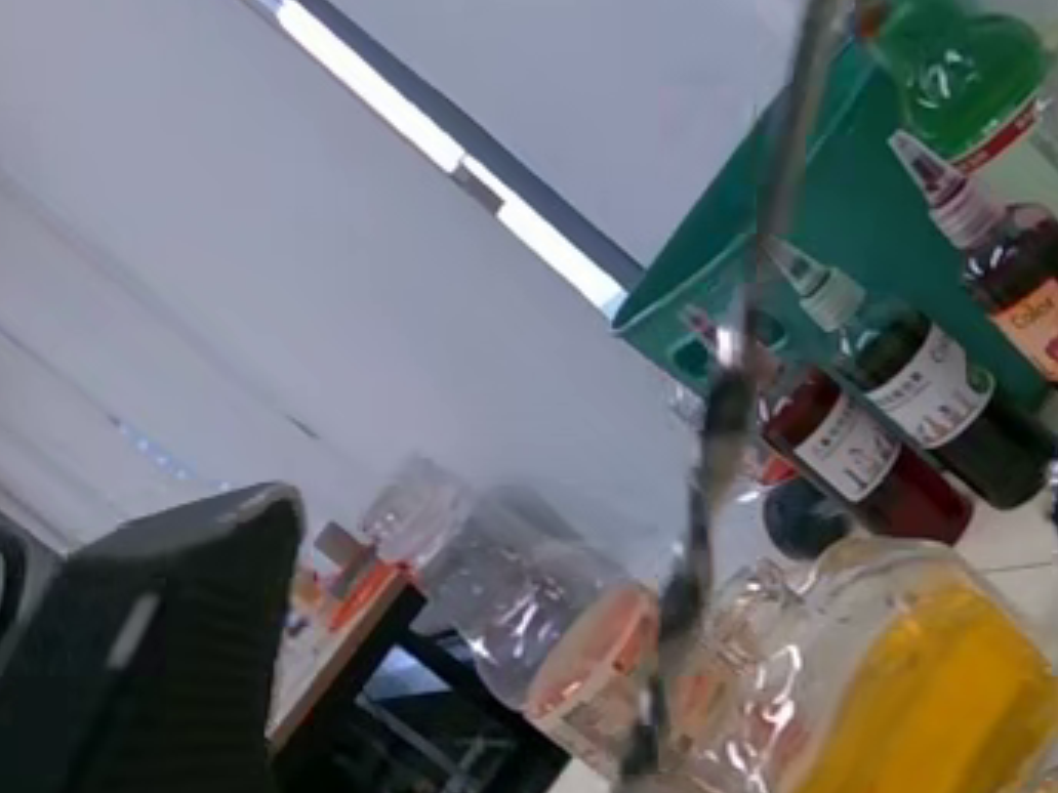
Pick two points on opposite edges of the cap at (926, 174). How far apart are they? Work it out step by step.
Real size ≈ 4.6 cm
Edge pixels: (893, 141), (986, 234)
Apparent size = √((986 − 893)² + (234 − 141)²) = 132 px
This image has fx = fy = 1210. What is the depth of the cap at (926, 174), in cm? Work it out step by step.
Distance = focal length × real size / apparent size = 1210 × 4.6 / 132 = 42.2 cm
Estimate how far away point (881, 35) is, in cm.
48.1
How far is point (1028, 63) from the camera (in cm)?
47.2
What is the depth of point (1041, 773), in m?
0.330
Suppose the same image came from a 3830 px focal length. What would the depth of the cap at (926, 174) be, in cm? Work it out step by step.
Distance = focal length × real size / apparent size = 3830 × 4.6 / 132 = 133.5 cm
